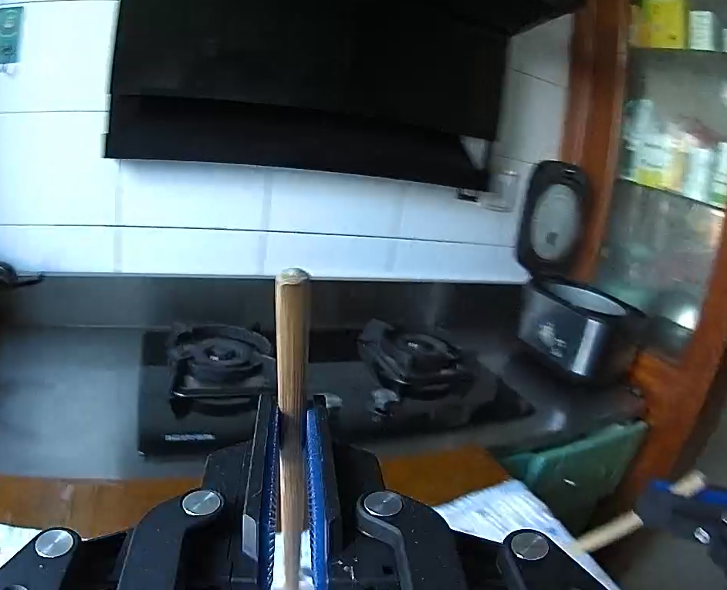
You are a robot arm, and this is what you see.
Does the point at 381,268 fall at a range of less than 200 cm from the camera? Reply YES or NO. YES
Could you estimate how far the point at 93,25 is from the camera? 75.1 cm
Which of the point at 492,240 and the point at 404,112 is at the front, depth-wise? The point at 404,112
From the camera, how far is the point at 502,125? 120.0 cm
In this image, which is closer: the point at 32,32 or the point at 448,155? The point at 32,32
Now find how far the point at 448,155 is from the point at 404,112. 17.1 cm
